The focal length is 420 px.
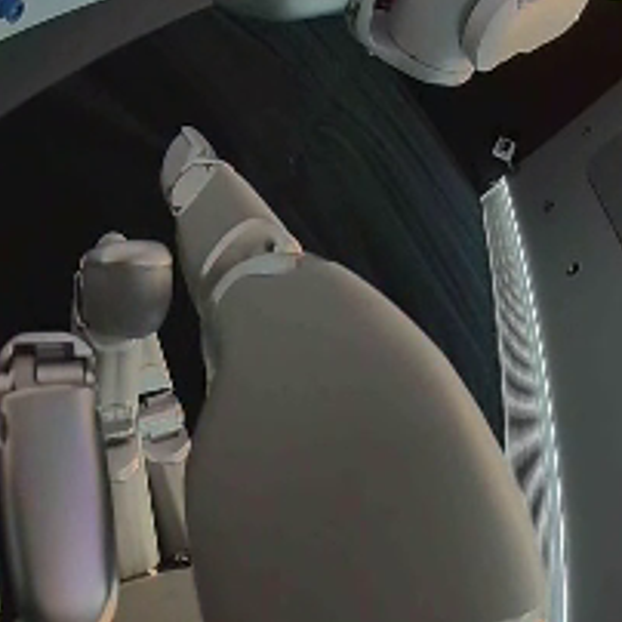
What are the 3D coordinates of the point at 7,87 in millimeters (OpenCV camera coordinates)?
(-265, -168, 286)

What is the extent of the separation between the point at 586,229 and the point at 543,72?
105.4 cm

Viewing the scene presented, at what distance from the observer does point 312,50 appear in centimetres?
173.0

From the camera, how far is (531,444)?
164.2cm

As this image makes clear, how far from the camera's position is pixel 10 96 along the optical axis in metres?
0.300

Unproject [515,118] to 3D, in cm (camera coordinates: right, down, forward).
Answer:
(146.5, -105.8, 266.8)

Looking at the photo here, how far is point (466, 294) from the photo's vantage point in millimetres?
2036

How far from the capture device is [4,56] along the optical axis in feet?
0.833

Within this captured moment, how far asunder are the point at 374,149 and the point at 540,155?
1.669m

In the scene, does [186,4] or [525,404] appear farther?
[525,404]

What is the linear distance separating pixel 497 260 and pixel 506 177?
688 millimetres

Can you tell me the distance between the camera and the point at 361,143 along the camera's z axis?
1733 millimetres

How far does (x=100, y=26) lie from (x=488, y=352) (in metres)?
2.018

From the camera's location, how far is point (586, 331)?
1735mm

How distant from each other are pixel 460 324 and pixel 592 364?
0.618 m

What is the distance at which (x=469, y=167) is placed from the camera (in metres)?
2.820

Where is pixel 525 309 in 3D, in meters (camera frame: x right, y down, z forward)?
(1.149, -0.011, 2.105)

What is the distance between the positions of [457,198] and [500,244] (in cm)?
37.4

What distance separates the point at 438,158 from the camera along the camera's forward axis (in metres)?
2.505
